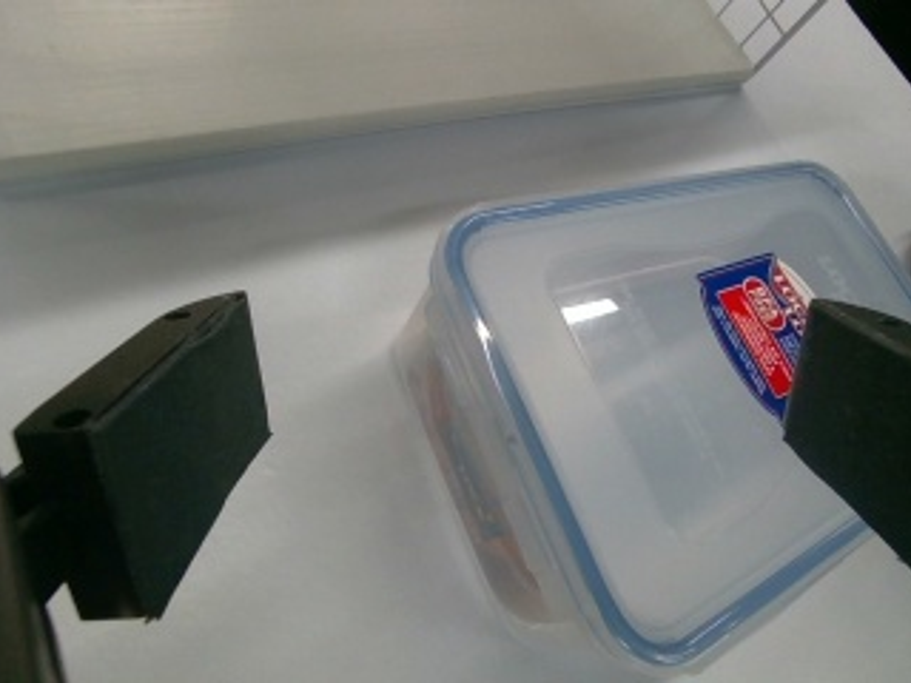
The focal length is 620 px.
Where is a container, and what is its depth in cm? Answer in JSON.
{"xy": [599, 342], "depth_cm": 16.3}
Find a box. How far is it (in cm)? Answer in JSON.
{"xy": [69, 86], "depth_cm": 19.2}
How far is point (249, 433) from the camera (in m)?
0.095
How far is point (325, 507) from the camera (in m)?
0.185
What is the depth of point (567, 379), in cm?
15.4
